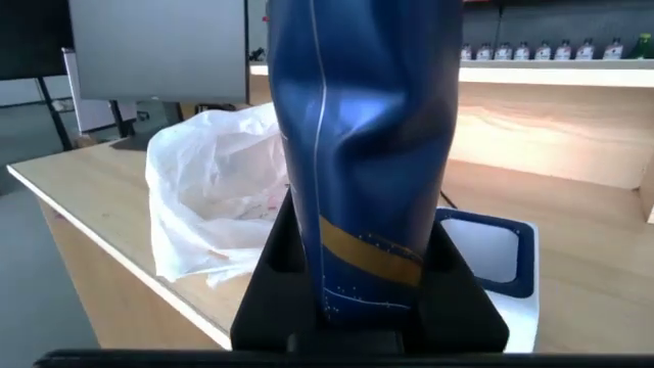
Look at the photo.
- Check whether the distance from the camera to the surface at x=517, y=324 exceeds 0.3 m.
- no
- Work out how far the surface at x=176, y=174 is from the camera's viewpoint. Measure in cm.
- Approximately 40.5 cm.
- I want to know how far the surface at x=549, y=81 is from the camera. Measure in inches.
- Looks like 15.9 in.
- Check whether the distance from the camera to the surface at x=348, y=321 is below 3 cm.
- no
